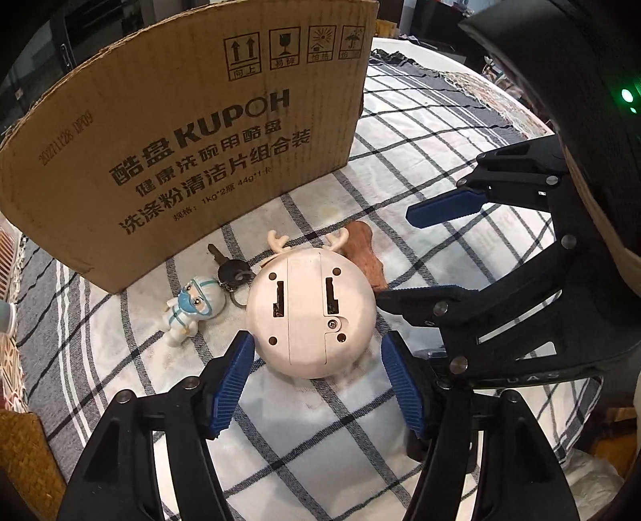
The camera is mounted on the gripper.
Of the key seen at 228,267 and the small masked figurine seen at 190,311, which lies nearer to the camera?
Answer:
the small masked figurine
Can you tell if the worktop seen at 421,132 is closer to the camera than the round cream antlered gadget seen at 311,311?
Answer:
no
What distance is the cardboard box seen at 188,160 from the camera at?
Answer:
0.108 m
